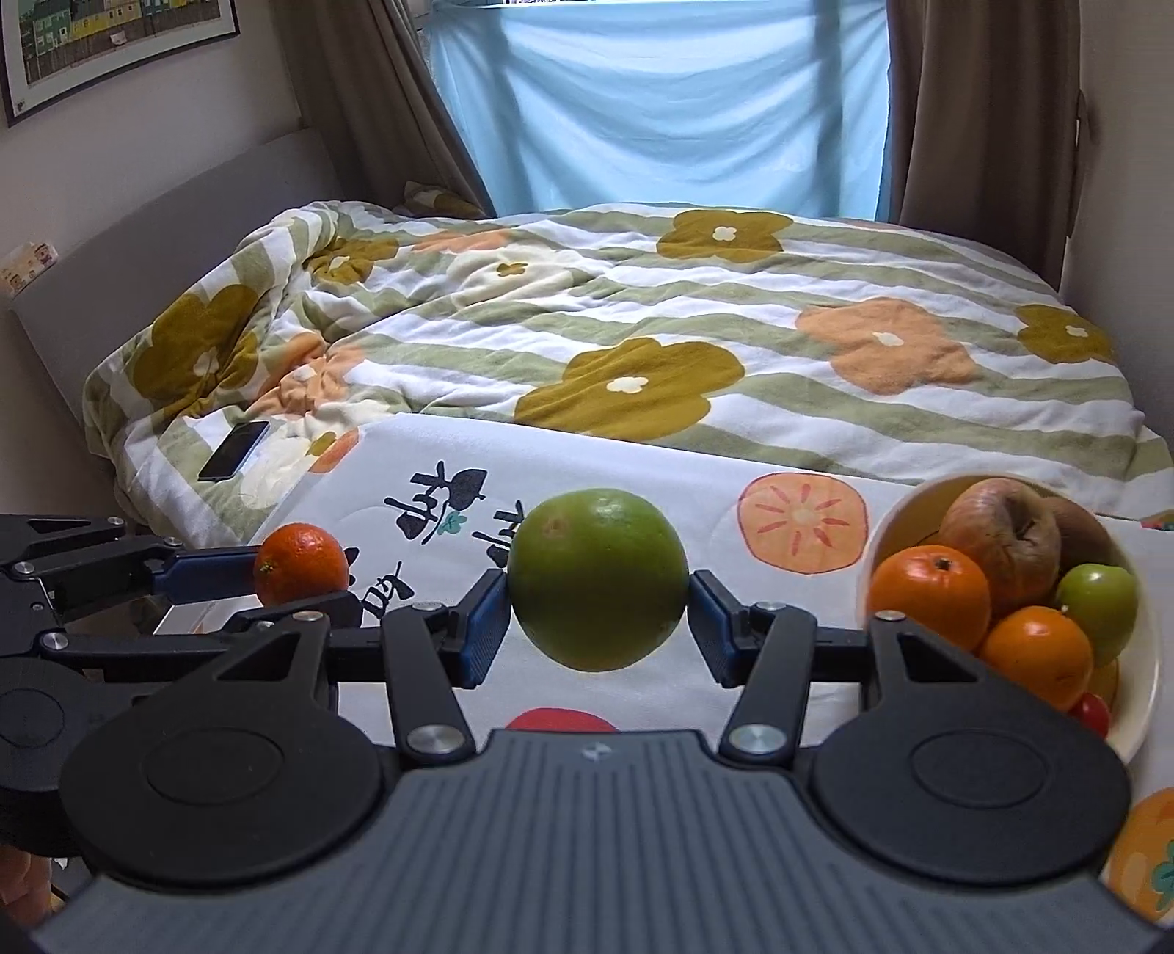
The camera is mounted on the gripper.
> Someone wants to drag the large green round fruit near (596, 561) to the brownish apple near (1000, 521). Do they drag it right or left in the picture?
right
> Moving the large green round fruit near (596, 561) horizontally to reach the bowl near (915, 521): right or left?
right
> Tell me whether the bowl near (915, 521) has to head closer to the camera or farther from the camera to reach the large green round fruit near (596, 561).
closer
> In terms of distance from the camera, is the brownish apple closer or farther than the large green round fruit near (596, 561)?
farther
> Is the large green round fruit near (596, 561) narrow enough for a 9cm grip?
yes
